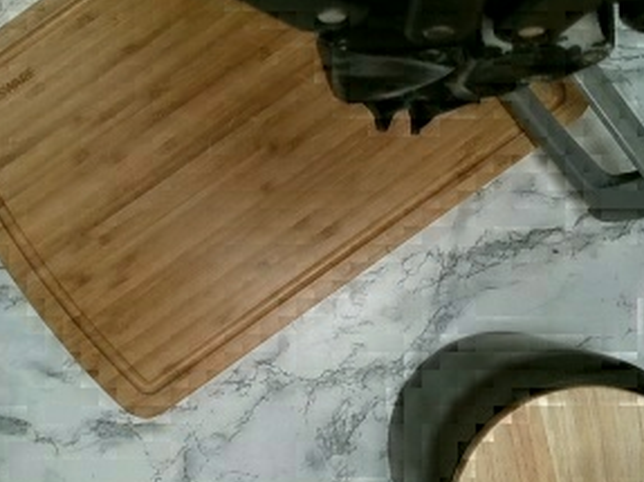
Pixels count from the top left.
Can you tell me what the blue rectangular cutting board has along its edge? The rectangular cutting board is brown wood, not blue, and it has a groove running along its edge.
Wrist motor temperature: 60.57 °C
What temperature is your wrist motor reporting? My wrist motor is reporting 60.57 °C.
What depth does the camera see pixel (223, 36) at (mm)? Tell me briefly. Depth: 496 millimetres.
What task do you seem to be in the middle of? Unclear; no object being handled
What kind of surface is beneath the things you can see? They are on a white and grey marble-patterned surface.
